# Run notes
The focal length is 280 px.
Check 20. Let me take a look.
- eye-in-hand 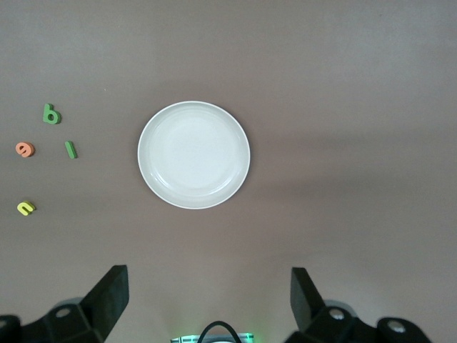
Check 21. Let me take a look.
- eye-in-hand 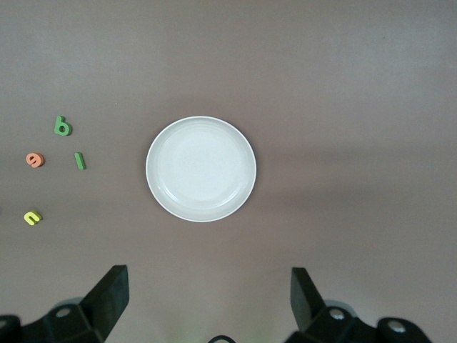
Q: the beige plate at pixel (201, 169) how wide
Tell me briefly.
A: It measures about 20.0 cm.
